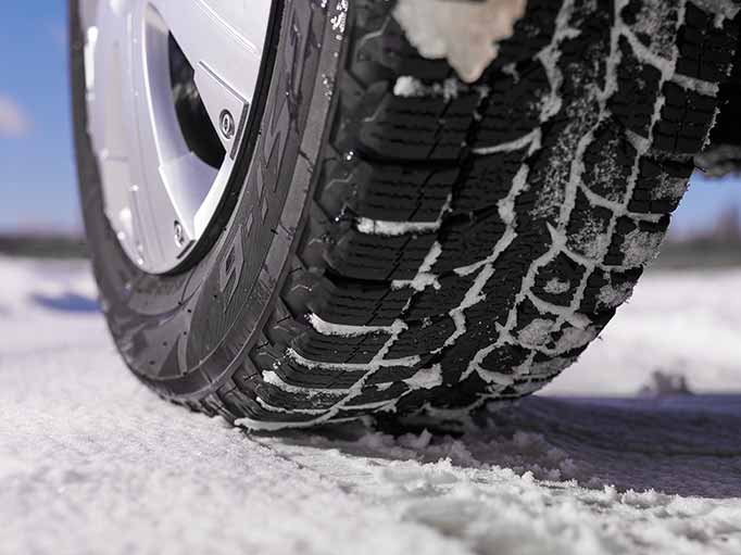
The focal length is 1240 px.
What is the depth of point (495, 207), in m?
0.549
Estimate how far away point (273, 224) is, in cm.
57.2
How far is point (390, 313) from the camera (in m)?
0.566
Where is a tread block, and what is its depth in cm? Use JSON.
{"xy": [387, 190], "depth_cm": 51.9}
